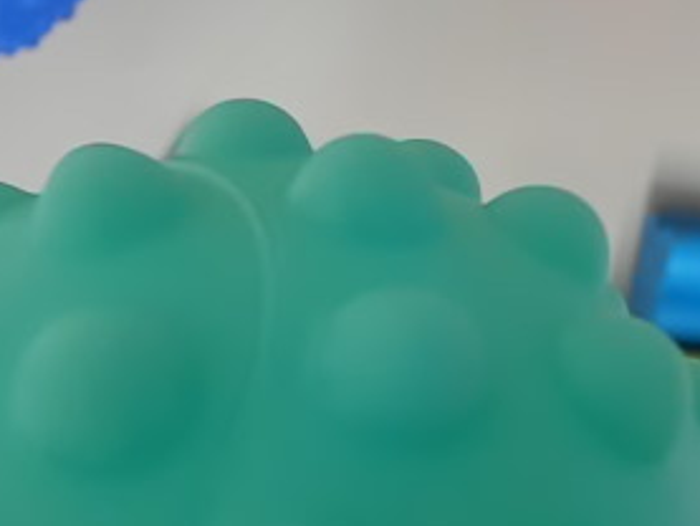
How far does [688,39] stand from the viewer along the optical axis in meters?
0.395

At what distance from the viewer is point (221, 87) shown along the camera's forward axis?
1.305 feet

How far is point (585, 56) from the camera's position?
15.59 inches

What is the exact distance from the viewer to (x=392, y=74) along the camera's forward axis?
0.397 metres

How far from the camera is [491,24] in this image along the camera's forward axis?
0.392 m

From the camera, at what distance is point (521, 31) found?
0.393m
